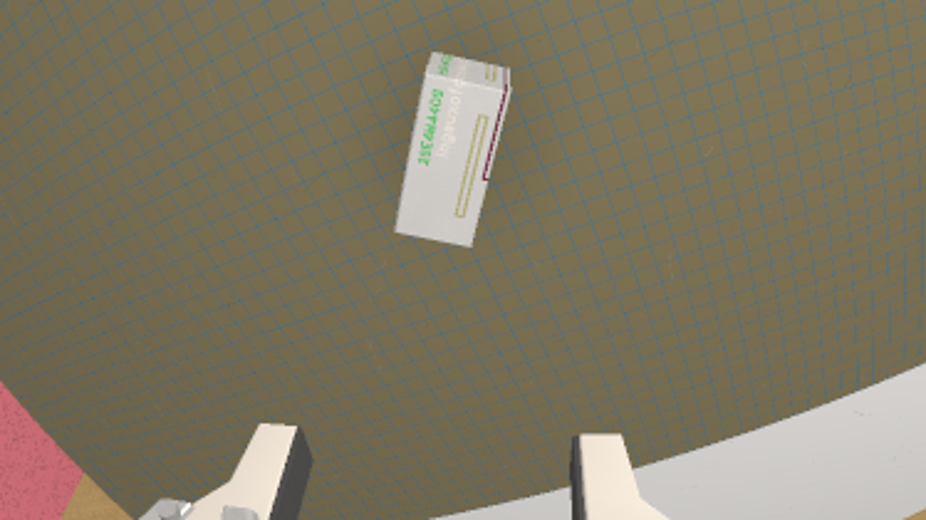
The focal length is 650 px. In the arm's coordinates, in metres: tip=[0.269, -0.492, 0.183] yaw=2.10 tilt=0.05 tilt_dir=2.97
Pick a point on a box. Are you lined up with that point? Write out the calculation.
Box: at (451, 149)
Where the gripper would land: (463, 175)
Gap right in the image ≈ -0.003 m
Gap up in the image ≈ 0.011 m
Image right, in the arm's axes = (cos(yaw), sin(yaw)) = (cos(2.10), sin(2.10)) = (-0.505, 0.863)
Image up, in the arm's axes = (-sin(yaw), cos(yaw)) = (-0.863, -0.505)
Move = gap right × image right + gap up × image up = -0.003 × (-0.505, 0.863) + 0.011 × (-0.863, -0.505) = (-0.008, -0.008) m
Target = tip + move = (0.269, -0.492) + (-0.008, -0.008) = (0.261, -0.500) m
Distance to move = √((-0.008)² + (-0.008)²) = 0.011 m
Lined up (within 0.02 m)? 0.011 < 0.02, so yes
